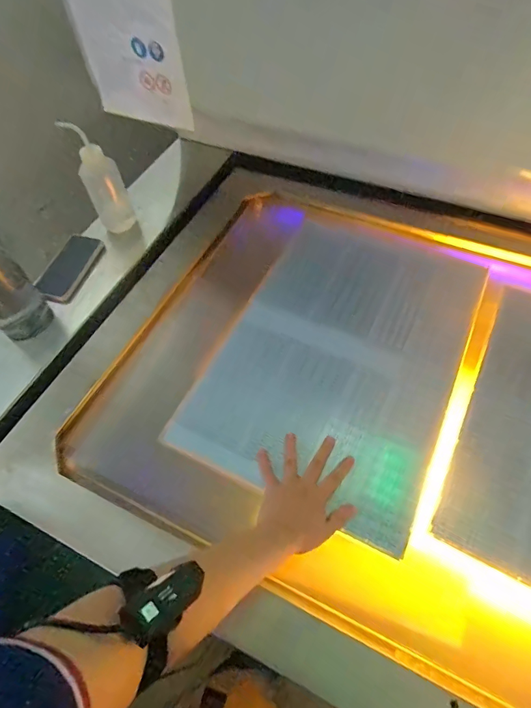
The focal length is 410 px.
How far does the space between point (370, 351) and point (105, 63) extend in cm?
75.0

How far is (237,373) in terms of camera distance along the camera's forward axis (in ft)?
2.415

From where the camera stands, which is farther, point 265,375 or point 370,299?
point 370,299

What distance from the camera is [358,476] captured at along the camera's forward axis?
2.069 feet

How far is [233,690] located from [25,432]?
19.05 inches

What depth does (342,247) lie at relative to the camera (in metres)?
0.957

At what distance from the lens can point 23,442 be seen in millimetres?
665

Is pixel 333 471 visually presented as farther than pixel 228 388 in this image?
No

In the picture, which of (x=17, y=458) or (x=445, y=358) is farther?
(x=445, y=358)

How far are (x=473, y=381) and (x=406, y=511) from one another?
0.863 ft

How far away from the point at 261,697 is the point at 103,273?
76.7cm

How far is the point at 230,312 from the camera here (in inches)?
36.96

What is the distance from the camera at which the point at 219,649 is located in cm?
48.5

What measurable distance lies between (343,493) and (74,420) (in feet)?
1.508

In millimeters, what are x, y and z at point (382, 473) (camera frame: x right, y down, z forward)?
(178, 182, 631)

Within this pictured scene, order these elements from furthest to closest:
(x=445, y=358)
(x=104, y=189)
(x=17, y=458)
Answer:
(x=104, y=189) > (x=445, y=358) > (x=17, y=458)

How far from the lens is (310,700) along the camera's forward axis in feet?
1.594

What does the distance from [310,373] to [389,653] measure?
1.389 feet

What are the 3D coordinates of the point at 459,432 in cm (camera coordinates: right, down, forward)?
(30.9, 12.5, 66.0)

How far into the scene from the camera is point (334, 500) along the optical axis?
0.617 metres

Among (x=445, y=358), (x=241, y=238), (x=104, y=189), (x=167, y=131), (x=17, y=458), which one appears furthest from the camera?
(x=167, y=131)

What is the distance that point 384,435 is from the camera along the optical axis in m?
0.680

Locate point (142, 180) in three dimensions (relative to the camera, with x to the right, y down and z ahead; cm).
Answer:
(-31.4, -44.4, 105.7)
